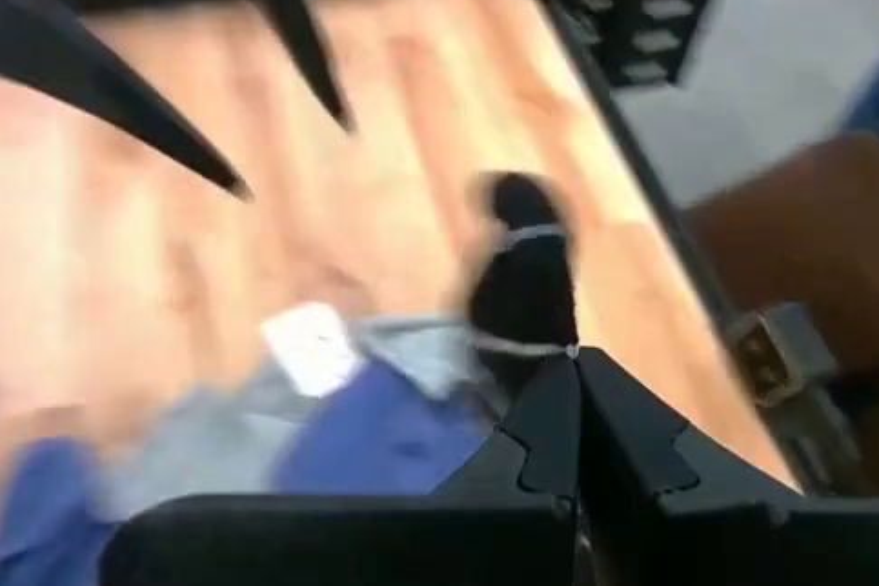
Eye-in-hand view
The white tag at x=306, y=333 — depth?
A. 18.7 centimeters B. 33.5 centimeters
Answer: B
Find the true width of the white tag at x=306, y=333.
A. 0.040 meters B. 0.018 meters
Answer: A
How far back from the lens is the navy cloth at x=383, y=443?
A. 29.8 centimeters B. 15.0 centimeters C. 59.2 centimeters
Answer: A
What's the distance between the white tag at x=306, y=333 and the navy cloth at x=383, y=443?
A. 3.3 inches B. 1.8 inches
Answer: A
